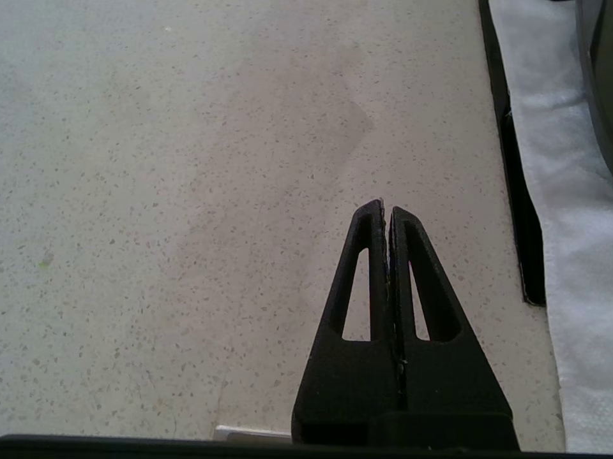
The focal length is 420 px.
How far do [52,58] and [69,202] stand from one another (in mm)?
211

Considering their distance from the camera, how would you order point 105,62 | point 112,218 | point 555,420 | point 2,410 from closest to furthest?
point 555,420
point 2,410
point 112,218
point 105,62

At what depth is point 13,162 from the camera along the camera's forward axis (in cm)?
42.0

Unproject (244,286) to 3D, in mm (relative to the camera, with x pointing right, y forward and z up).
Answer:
(-48, 330, -45)

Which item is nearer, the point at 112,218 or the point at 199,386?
the point at 199,386

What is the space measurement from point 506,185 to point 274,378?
0.252 m

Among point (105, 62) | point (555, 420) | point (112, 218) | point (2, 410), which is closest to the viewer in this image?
point (555, 420)

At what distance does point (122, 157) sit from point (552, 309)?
0.396 meters

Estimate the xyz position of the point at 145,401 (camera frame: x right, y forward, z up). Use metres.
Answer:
(-0.113, 0.300, -0.122)

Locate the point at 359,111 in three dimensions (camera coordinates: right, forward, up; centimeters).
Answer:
(5.4, 41.1, 11.8)

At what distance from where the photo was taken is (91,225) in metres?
0.373

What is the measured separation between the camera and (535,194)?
0.333 metres

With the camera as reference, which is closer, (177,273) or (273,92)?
(177,273)

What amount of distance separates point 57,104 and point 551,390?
524 mm

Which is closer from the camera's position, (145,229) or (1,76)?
(145,229)

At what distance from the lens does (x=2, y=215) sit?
389 mm

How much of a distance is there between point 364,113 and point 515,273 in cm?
20.8

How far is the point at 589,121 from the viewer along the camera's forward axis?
355 millimetres

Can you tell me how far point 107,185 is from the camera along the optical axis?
39.3cm

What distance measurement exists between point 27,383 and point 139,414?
90 mm

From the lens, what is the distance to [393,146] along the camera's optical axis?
1.263ft

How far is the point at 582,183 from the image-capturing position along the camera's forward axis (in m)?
0.329

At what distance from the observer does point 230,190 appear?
0.377m
